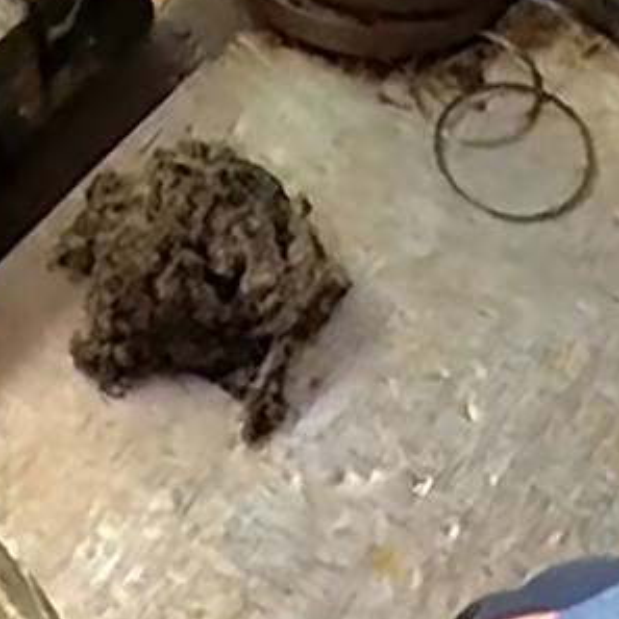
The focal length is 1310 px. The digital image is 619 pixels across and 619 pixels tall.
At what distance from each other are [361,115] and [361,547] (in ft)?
1.105

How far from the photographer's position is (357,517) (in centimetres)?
86.6

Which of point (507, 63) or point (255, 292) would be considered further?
point (507, 63)

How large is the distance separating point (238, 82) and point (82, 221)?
0.561ft

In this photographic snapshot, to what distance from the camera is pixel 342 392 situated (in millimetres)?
906

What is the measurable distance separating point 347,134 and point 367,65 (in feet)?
0.221

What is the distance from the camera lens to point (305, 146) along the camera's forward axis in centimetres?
99.8

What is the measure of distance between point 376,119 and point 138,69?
0.201m

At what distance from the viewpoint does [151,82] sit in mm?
1051

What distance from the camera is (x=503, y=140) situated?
39.04 inches

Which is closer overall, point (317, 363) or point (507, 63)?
point (317, 363)

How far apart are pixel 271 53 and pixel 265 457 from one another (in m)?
0.340

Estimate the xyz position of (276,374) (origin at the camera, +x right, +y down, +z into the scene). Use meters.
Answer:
(-0.022, 0.043, 0.891)

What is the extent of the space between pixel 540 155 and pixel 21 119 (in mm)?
392

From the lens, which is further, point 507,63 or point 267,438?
point 507,63

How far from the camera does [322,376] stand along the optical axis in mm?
910

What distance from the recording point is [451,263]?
0.955 metres

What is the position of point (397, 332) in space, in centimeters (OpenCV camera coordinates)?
(6.2, 1.6, 92.9)

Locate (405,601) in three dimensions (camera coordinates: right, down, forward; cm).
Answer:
(6.0, 18.2, 84.0)

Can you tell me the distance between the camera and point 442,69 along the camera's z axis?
3.358 ft

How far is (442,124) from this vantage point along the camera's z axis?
1.006 meters
